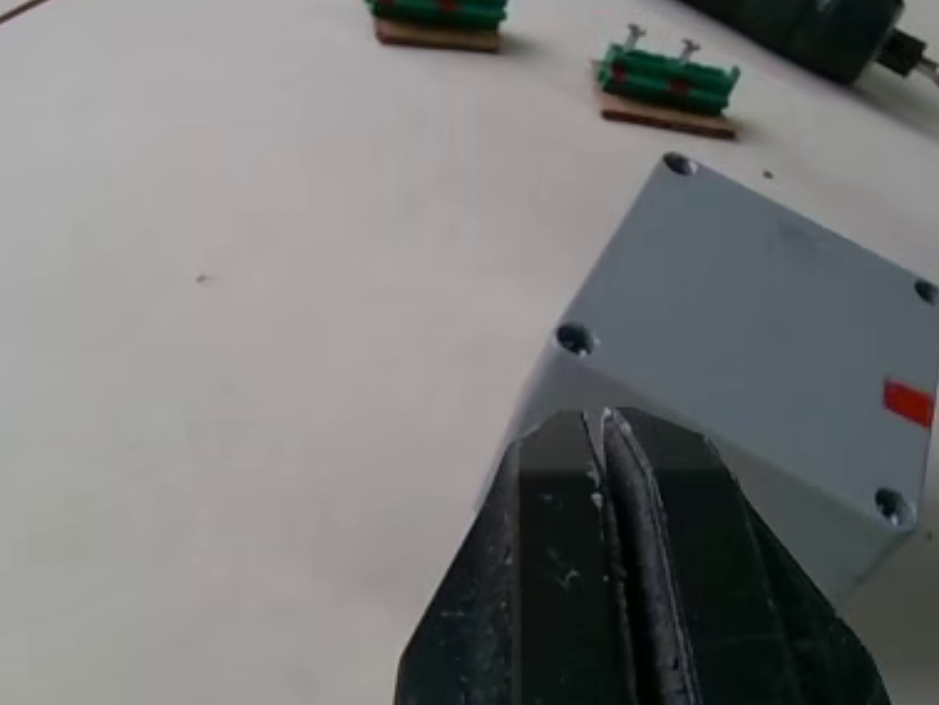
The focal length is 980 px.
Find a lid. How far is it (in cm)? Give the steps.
Position in the image: (753, 328)
Opposite edges: (608, 250), (931, 419)
Size in the image = √((931 − 608)² + (419 − 250)²) = 365 px
True size ≈ 7.0 cm
Distance = focal length × true size ÷ size in the image = 980 × 7.0 ÷ 365 = 18.8 cm
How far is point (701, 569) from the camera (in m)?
0.068
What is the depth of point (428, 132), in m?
0.295
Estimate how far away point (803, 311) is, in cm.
20.0
